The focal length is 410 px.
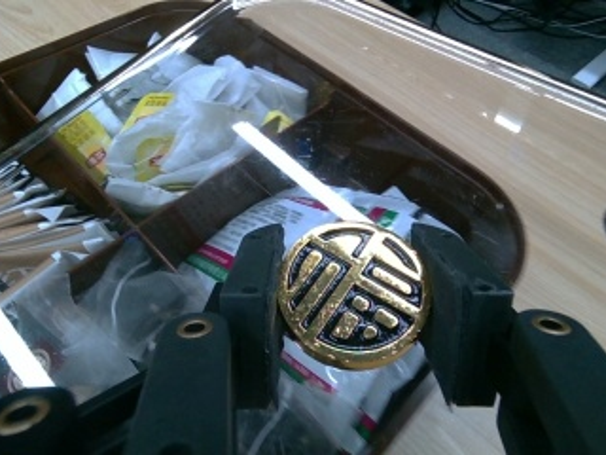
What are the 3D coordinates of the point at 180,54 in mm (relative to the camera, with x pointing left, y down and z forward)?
(78, -111, 264)

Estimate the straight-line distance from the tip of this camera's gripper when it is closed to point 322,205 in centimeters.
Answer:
8.4

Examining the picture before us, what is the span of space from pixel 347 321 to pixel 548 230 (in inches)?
8.52

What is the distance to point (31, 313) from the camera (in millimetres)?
150

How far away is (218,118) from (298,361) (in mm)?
130

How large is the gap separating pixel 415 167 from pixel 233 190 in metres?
0.092

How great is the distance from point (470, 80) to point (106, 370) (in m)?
0.321

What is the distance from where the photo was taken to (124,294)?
15.2 cm

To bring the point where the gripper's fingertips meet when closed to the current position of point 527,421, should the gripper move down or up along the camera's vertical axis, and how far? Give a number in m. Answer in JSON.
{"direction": "down", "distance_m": 0.024}

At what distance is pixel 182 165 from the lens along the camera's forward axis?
207 millimetres

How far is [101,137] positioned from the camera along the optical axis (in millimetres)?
220

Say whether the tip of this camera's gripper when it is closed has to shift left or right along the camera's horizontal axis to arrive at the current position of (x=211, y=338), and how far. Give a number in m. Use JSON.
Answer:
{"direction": "left", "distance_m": 0.026}

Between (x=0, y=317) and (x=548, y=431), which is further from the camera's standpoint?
(x=0, y=317)

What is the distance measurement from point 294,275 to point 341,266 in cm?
1.1

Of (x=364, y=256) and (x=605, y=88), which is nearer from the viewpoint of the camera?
(x=364, y=256)

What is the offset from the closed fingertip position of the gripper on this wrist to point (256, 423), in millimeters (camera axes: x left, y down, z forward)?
(26, 56, 18)

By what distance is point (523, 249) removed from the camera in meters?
0.165

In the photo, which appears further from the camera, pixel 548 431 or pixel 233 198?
pixel 233 198

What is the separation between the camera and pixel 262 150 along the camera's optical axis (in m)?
0.206

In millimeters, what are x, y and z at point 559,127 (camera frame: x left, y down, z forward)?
(-191, -74, 300)

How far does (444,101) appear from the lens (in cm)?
31.1

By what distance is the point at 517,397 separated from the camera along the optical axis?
65 millimetres

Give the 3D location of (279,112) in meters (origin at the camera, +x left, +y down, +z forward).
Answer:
(0.014, -0.067, 0.242)

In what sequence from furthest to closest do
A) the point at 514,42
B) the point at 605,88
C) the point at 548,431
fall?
1. the point at 514,42
2. the point at 605,88
3. the point at 548,431

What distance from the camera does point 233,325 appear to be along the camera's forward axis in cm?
7.2

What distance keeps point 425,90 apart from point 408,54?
46 millimetres

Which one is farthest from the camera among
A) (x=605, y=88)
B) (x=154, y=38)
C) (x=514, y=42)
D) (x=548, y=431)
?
(x=514, y=42)
